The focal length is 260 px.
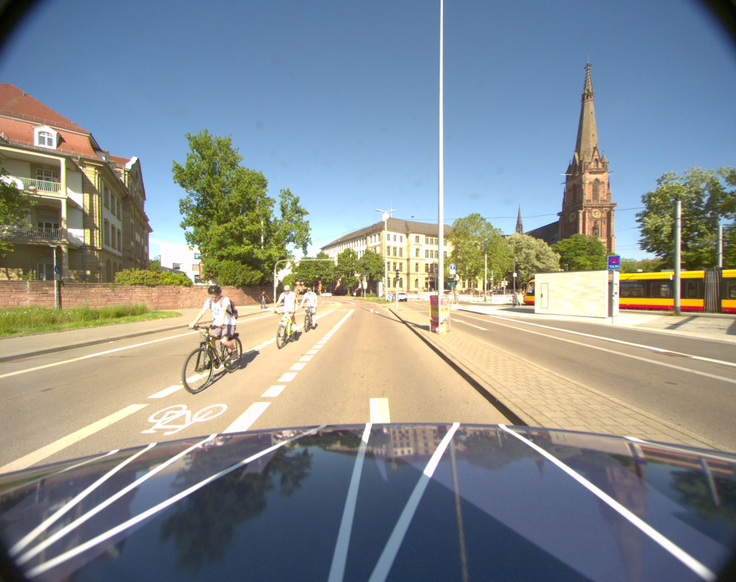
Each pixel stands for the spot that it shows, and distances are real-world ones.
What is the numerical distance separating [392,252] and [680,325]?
6463 centimetres

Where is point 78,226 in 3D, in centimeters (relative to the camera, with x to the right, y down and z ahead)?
(-3024, -697, 2689)

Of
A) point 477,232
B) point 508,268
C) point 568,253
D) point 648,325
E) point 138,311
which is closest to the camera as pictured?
point 648,325

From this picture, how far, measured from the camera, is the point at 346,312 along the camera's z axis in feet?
68.1

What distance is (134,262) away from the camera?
132 ft

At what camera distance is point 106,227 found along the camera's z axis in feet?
101

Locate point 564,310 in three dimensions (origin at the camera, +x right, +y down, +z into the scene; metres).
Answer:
(12.42, 1.05, 16.41)

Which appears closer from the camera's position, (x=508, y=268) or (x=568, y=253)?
(x=508, y=268)

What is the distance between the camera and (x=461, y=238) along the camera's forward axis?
203 feet

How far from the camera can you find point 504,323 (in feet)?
45.1

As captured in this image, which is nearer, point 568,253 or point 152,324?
point 152,324

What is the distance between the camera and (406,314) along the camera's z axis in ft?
55.7

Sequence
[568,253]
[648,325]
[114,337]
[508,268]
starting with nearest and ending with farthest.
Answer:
[114,337] < [648,325] < [508,268] < [568,253]

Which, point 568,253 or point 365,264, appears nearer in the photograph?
point 365,264

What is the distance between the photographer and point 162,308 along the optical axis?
22.4 metres

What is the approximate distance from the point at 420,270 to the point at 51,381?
7727cm

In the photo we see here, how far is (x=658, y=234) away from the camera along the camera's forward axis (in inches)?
1506

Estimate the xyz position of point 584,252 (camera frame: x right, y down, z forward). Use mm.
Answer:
(61900, -11780, 74370)

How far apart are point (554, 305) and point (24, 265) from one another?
151ft

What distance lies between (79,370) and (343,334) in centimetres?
727

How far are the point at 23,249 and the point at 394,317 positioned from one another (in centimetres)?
3619

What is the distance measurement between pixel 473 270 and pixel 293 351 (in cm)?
7073

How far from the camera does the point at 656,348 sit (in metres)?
7.78
